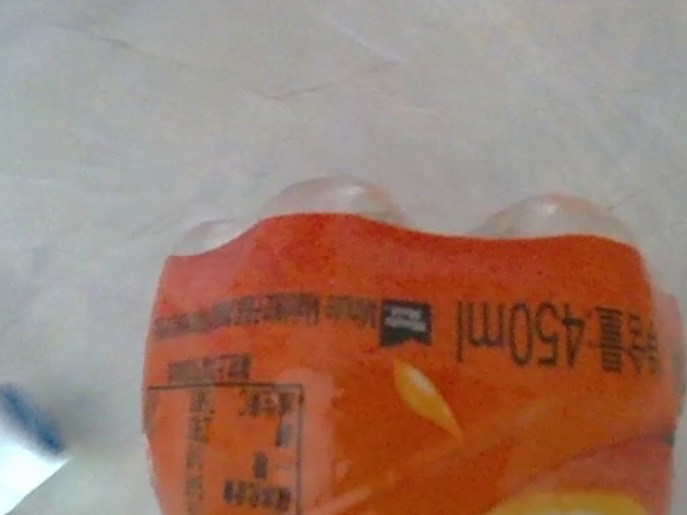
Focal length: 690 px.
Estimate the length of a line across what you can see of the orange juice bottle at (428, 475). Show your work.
Actual size ~ 5.3 cm
Edges: (155, 475), (670, 475)
Size in the image = 670 - 155 = 515 px
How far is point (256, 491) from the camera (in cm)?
6.3
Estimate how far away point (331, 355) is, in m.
0.063
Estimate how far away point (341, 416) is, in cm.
6.2
